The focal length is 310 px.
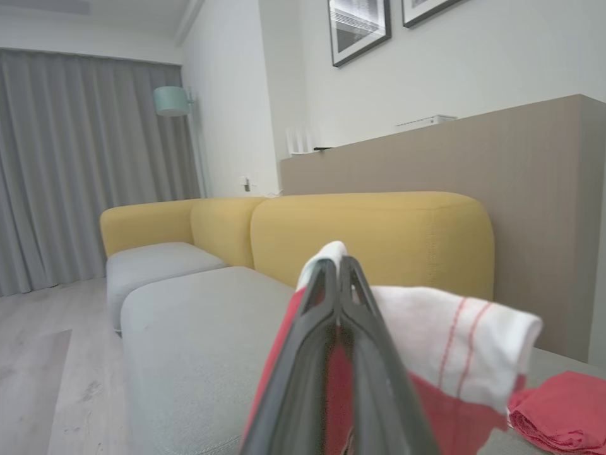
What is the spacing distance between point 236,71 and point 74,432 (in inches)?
83.30

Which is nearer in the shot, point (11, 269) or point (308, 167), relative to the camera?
point (308, 167)

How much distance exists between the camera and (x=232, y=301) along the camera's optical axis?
40.29 inches

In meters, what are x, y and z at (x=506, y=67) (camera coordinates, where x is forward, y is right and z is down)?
(0.984, 0.688, -0.544)

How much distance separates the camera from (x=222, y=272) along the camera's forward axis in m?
1.438

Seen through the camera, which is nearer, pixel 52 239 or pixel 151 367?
pixel 151 367

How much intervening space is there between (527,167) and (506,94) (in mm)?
405

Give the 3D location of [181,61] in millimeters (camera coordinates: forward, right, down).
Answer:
(3299, -1224, -1683)

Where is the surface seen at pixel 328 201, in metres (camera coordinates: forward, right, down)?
(1.106, 0.093, -0.093)

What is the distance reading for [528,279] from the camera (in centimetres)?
77.6

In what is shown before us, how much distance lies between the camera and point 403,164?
110.3 centimetres

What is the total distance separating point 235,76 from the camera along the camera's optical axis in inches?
87.64

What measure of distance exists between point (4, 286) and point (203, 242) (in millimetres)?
1884

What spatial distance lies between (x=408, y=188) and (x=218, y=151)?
6.745ft

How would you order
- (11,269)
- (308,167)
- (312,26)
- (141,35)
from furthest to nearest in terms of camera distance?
(141,35)
(11,269)
(312,26)
(308,167)

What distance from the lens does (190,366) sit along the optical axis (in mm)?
673

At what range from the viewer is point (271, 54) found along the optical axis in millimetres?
1845

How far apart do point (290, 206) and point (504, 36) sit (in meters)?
0.972

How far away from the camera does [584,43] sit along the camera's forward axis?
0.793m

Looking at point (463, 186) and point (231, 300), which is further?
point (231, 300)

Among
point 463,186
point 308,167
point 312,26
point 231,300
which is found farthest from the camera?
point 312,26

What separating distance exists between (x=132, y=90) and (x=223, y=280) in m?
2.757

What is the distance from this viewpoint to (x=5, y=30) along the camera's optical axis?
2.624 metres
